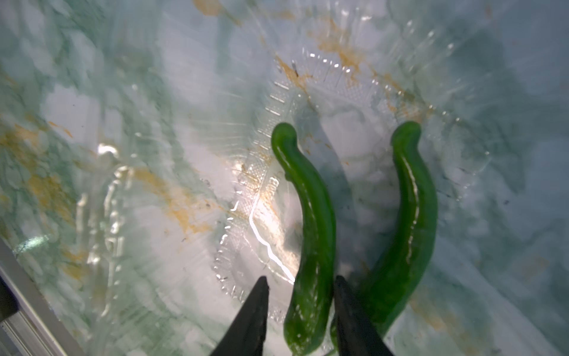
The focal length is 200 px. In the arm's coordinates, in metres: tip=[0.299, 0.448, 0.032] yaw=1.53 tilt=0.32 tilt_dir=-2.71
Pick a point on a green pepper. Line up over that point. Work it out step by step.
Green pepper: at (311, 300)
Spot straight below the gripper: (294, 288)
Error right in the picture ≈ 0.008 m
Error up in the picture ≈ -0.001 m
Picture right, in the arm's axes = (cos(yaw), sin(yaw)) = (cos(1.53), sin(1.53)) = (0.041, 0.999)
Picture up, in the arm's axes = (-sin(yaw), cos(yaw)) = (-0.999, 0.041)
Move = error right × picture right + error up × picture up = 0.008 × (0.041, 0.999) + (-0.001) × (-0.999, 0.041) = (0.001, 0.008) m
New position = tip + move = (0.299, 0.448) + (0.001, 0.008) = (0.300, 0.456) m
Distance to move = √(0.001² + 0.008²) = 0.008 m
Lined up before the move (within 0.02 m)? 0.008 < 0.02, so yes
